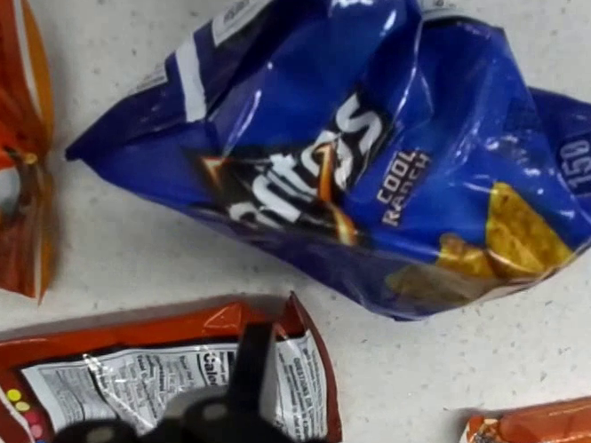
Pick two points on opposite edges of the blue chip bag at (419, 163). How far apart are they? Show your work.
Physical size: about 12.8 cm
Edge pixels: (187, 37), (581, 251)
Size in pixels = sqrt((581 - 187)^2 + (251 - 37)^2) = 448 px
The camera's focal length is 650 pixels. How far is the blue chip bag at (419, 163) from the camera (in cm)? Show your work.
Depth = focal length * physical size / size in pixels = 650 * 12.8 / 448 = 18.6 cm
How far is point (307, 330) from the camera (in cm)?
24.3
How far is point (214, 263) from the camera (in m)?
0.250
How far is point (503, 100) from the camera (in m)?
0.172
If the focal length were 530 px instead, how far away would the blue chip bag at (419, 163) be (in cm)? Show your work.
Depth = focal length * physical size / size in pixels = 530 * 12.8 / 448 = 15.1 cm
